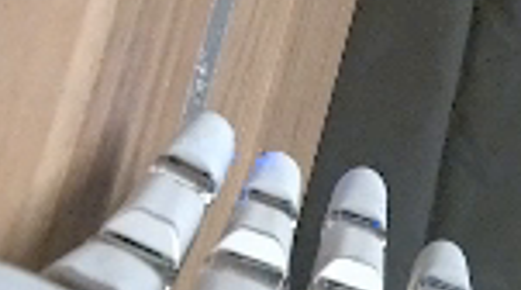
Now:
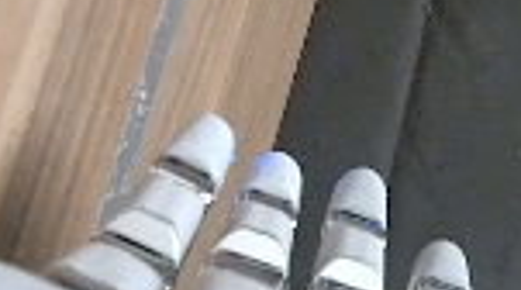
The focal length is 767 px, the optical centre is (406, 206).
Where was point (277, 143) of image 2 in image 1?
[325, 127]
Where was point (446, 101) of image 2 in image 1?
[498, 83]
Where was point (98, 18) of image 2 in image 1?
out of view
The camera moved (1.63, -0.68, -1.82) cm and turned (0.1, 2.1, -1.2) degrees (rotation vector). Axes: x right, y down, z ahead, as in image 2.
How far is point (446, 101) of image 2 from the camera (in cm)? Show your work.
Match in image 1: (498, 83)
Lens distortion: small, but non-square pixels can throw off triangulation
Depth ≈ 53.8 cm
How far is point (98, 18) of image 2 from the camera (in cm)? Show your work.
Match in image 1: out of view, so can't triangulate
Depth ≈ 21.7 cm
